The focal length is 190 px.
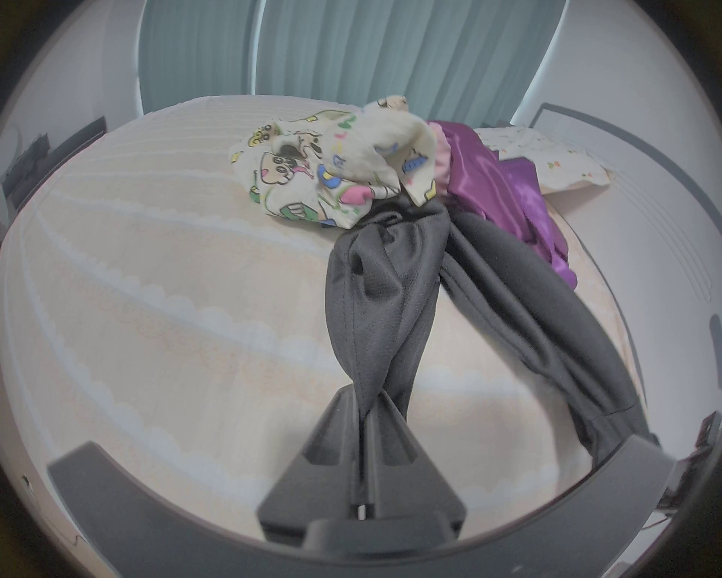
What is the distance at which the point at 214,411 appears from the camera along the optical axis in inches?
2.90

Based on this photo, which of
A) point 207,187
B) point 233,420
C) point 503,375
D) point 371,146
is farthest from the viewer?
point 207,187

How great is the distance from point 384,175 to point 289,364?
127mm

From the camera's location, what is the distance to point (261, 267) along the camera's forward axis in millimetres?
126

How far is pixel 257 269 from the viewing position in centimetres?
12.5

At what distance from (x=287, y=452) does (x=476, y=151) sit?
0.237 meters

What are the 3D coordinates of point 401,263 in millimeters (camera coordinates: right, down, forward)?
(24, -15, 112)

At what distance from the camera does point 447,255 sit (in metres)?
0.139

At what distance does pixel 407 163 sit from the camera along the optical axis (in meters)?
0.114

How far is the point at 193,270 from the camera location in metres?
0.111

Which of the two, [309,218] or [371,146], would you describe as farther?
[309,218]

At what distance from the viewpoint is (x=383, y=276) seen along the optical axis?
0.322ft

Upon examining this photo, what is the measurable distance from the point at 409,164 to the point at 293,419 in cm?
16.4

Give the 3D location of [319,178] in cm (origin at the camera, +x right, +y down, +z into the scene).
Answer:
(-3.0, -8.0, 12.9)

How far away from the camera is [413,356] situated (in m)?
0.110

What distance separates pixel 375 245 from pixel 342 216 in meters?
0.043

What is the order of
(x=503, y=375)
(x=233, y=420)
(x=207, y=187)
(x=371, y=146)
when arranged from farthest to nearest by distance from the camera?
1. (x=207, y=187)
2. (x=503, y=375)
3. (x=371, y=146)
4. (x=233, y=420)

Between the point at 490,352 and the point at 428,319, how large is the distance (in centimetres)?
6.1

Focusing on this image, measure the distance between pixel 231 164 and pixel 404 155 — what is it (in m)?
0.202

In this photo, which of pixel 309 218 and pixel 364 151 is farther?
pixel 309 218

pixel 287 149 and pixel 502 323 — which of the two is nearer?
pixel 502 323

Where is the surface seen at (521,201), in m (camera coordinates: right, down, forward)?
(0.130, -0.070, 0.121)

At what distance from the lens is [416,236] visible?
0.120 metres
